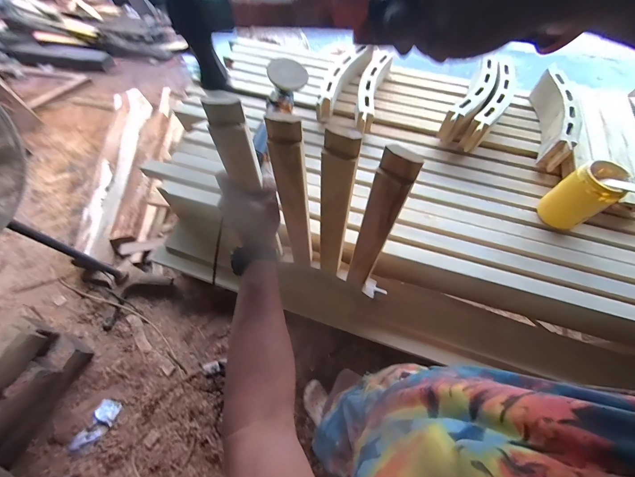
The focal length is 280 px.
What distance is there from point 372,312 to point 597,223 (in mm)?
586

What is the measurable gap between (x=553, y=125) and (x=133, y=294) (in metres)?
1.88

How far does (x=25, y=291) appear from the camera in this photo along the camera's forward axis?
150.4cm

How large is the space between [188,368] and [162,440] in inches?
11.34

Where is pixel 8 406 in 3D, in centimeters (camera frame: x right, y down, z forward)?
(-126.3, 68.8, 112.6)

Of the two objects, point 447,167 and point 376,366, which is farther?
point 376,366

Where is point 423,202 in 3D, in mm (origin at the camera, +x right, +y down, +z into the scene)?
(267, -90, 690)

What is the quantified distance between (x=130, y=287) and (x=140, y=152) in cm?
94.3

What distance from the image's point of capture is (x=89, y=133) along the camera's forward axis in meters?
2.04

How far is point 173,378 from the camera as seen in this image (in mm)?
1322

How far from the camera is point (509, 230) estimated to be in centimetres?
65.7

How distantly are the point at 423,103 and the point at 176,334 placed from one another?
1504 mm

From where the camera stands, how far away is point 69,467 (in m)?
1.17

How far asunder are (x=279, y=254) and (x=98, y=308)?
1.40 m

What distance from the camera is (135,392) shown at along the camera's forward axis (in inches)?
51.08

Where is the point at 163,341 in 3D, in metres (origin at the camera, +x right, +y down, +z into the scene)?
(-0.780, 0.522, 1.401)

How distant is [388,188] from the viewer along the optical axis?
31.7 cm

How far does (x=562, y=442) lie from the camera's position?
0.675ft

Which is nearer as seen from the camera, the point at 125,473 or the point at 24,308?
the point at 125,473

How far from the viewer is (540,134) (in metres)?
0.78

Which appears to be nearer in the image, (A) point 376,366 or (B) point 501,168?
(B) point 501,168

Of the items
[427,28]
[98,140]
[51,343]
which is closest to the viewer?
[427,28]

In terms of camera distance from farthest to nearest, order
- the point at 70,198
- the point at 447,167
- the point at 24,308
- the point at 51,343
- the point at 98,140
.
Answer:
the point at 98,140
the point at 70,198
the point at 24,308
the point at 51,343
the point at 447,167
